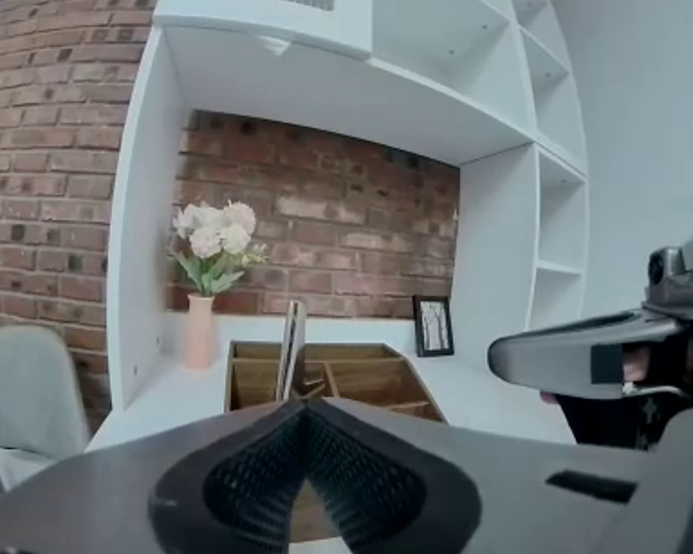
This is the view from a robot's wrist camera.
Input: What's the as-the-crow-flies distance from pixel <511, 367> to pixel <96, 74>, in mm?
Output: 908
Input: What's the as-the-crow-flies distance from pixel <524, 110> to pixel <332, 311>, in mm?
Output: 646
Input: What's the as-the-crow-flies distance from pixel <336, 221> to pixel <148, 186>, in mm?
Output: 439
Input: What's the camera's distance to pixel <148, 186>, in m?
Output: 0.307
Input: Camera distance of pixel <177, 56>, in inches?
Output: 11.3
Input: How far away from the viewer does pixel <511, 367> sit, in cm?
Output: 15.2
